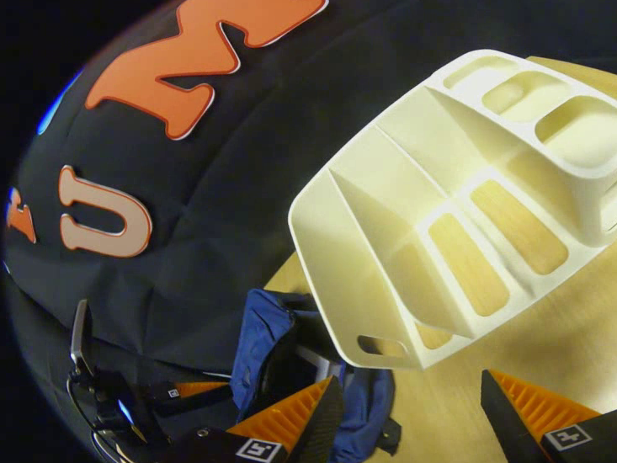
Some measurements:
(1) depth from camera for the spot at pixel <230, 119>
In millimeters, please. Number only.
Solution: 420
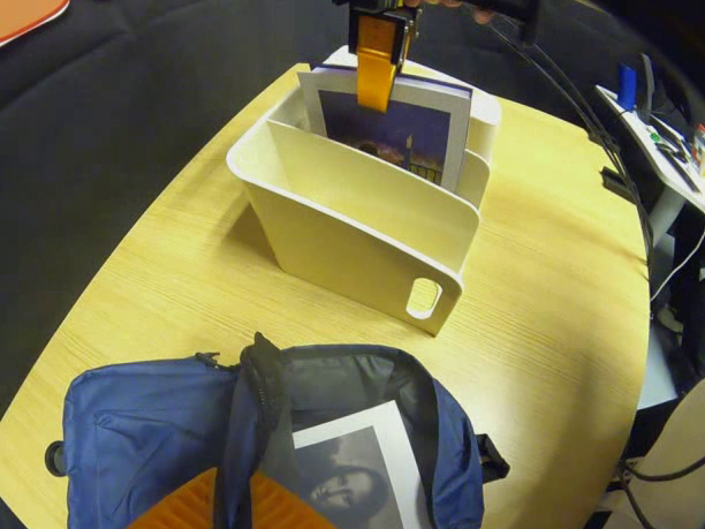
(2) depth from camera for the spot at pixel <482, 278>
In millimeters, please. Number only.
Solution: 467
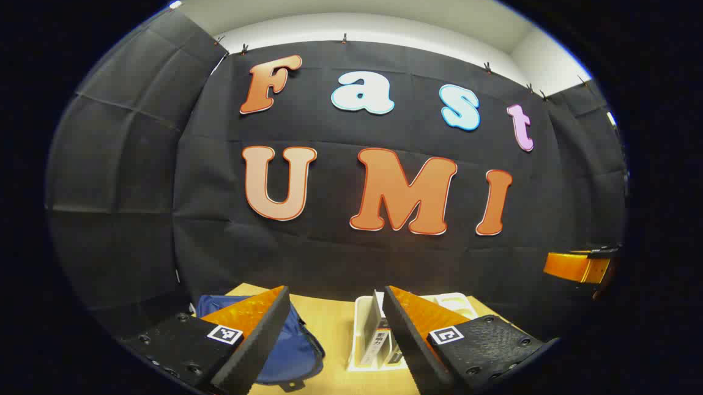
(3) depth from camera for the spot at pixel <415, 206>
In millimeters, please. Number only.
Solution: 683
